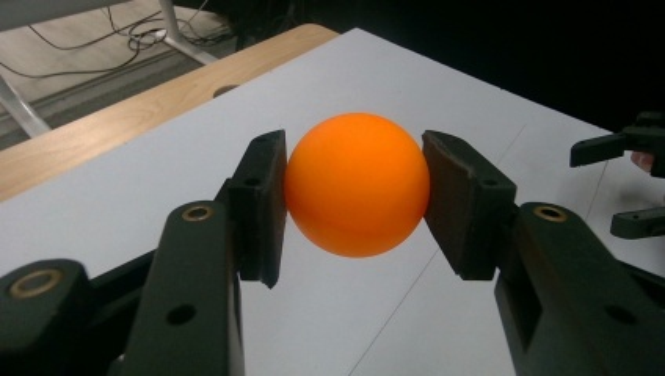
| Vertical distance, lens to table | 235 millimetres |
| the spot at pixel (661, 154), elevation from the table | 72 millimetres |
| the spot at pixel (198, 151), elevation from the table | 0 millimetres |
